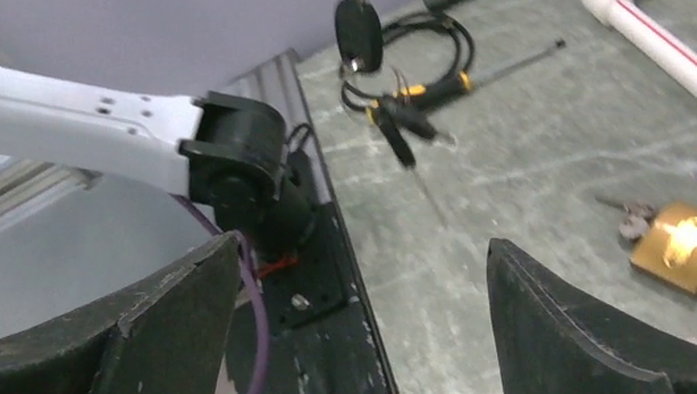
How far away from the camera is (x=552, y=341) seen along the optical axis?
8.9 cm

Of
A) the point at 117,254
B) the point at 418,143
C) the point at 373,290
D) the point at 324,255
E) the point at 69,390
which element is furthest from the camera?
the point at 117,254

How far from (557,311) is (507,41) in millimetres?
528

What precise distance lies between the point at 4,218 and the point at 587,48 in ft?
2.519

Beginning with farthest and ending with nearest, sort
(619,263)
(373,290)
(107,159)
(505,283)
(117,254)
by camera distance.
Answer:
(117,254) → (373,290) → (107,159) → (619,263) → (505,283)

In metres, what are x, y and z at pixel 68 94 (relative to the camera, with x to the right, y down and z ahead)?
(-0.205, -0.075, 0.429)

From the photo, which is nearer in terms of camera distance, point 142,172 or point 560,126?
point 142,172

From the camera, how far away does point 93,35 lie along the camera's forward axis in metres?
0.672

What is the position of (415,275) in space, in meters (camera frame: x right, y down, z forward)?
(0.054, 0.062, 0.457)

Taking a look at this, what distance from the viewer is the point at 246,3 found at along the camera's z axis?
2.246 ft

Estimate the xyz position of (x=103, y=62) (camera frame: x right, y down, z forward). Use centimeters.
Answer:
(-29.3, -16.2, 70.0)

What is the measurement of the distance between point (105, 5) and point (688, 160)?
608 mm

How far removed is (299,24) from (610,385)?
2.299 feet

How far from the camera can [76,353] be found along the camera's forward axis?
0.252 ft

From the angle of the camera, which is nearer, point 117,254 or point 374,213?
point 374,213

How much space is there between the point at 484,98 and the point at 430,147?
7.2 cm

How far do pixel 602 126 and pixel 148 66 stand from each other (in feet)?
1.746

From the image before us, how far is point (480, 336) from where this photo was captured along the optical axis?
40.4 cm

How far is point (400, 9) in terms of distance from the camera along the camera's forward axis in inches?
27.17

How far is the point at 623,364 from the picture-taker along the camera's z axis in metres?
0.068

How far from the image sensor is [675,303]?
1.168 feet

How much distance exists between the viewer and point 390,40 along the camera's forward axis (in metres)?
0.658
